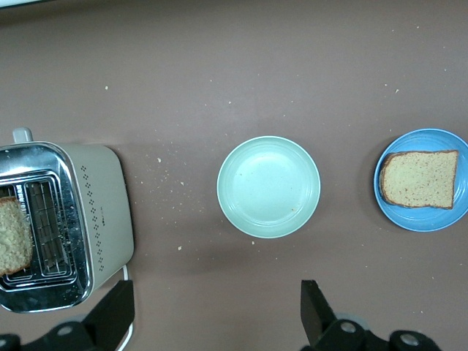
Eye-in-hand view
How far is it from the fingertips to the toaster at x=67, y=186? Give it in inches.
13.0
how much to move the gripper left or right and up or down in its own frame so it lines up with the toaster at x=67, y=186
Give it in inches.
9.0 left, 1.2 up
